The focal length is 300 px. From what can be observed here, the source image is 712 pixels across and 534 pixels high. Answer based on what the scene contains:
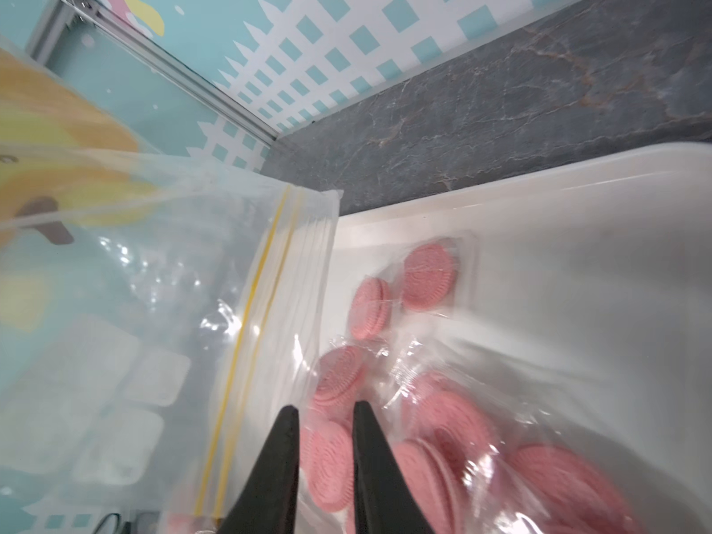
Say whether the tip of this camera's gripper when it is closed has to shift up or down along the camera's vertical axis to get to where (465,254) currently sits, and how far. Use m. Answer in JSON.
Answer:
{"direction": "up", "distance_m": 0.055}

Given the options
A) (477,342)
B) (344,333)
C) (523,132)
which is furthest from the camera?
(344,333)

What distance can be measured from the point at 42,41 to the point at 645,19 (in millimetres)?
785

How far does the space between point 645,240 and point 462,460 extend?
0.12 metres

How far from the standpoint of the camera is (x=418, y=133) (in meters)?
0.29

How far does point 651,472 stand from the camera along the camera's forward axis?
11.8 centimetres

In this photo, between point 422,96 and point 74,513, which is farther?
point 74,513

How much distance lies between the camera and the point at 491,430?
0.442ft

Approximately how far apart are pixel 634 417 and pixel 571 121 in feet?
0.48

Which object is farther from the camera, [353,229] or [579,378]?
[353,229]

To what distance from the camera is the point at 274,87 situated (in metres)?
0.53

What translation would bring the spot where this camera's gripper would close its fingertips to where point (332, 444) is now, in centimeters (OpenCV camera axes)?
(-0.5, 5.4, 9.2)

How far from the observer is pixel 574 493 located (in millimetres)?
114

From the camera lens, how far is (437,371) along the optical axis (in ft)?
0.60

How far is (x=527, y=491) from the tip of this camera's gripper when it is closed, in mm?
81

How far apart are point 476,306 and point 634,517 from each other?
9.3 cm

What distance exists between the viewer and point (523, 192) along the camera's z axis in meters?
0.18

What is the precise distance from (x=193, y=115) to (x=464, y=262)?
68.1cm

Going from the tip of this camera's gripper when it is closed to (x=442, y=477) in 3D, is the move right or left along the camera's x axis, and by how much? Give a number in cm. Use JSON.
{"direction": "right", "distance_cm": 4.6}

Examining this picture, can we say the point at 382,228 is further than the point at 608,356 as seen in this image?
Yes

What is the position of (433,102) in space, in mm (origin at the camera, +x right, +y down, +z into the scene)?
(70, -143, 285)

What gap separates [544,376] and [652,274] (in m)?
0.06

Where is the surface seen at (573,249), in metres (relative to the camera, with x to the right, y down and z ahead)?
(0.104, -0.008, 0.160)

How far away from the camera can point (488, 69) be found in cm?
25.0

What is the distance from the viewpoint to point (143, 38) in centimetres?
53.3

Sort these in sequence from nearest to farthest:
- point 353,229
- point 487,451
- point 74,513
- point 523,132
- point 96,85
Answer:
1. point 487,451
2. point 523,132
3. point 353,229
4. point 96,85
5. point 74,513

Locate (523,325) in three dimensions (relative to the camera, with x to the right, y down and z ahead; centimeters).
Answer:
(8.3, 2.7, 16.3)
